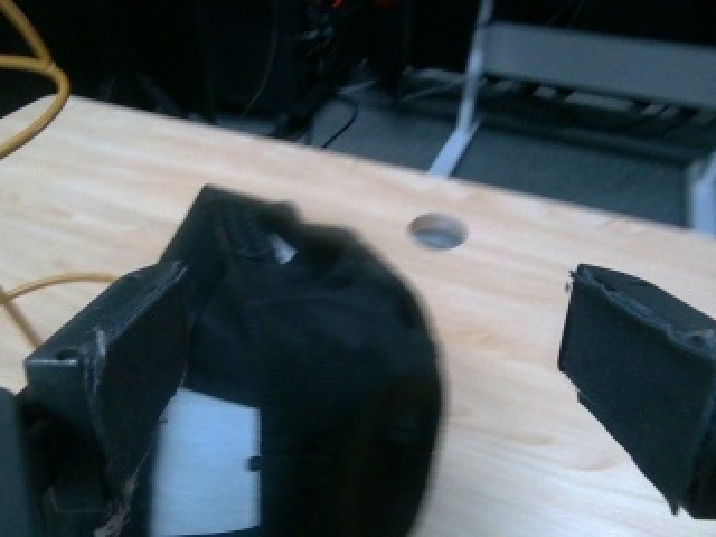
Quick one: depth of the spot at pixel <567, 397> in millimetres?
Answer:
318 millimetres
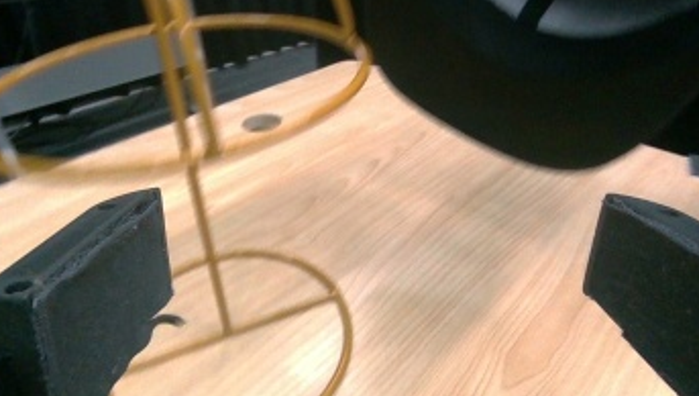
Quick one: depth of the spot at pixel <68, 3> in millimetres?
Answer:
1713 millimetres
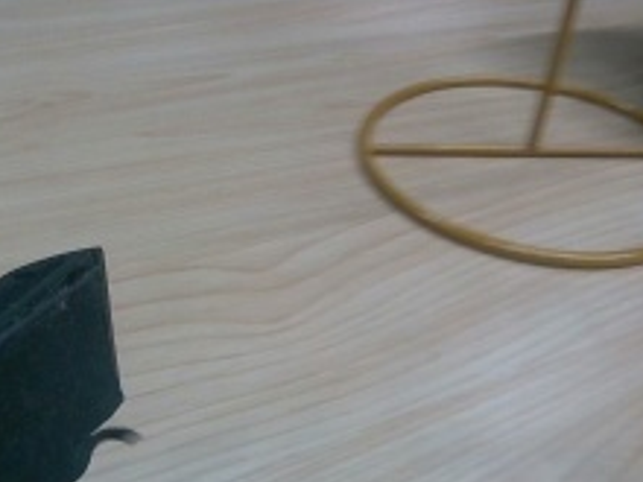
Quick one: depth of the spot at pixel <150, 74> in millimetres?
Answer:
351 millimetres
